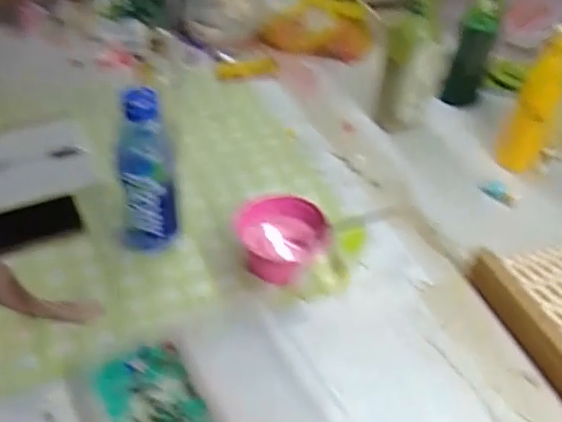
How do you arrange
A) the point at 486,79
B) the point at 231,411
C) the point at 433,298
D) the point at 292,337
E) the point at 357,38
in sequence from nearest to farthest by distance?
the point at 231,411, the point at 292,337, the point at 433,298, the point at 486,79, the point at 357,38

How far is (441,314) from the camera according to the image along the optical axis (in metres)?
0.698

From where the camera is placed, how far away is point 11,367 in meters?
0.586

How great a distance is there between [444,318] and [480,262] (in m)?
0.083

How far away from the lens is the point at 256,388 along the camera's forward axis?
0.590 meters

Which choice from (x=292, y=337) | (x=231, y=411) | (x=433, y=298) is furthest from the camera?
(x=433, y=298)

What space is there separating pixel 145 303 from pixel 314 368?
20.5 cm

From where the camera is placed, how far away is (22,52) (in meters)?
1.056

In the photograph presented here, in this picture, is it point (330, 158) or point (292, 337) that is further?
point (330, 158)

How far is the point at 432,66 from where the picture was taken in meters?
0.905

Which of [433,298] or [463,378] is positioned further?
[433,298]

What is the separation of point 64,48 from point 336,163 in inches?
21.45

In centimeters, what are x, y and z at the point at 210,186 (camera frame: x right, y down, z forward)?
(-10.6, -3.6, 86.2)

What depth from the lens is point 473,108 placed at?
1.046 m

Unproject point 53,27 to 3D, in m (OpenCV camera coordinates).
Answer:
(-0.426, -0.343, 1.080)

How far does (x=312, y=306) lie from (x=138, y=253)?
22.5cm

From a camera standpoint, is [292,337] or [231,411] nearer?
[231,411]

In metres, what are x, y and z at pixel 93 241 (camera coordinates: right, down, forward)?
(-0.234, 0.038, 0.715)

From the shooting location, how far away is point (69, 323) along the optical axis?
2.065 ft

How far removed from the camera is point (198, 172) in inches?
34.52

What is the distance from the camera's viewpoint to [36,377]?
1.909 feet

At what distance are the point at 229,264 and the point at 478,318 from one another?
0.308 m

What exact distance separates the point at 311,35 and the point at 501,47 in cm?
44.3
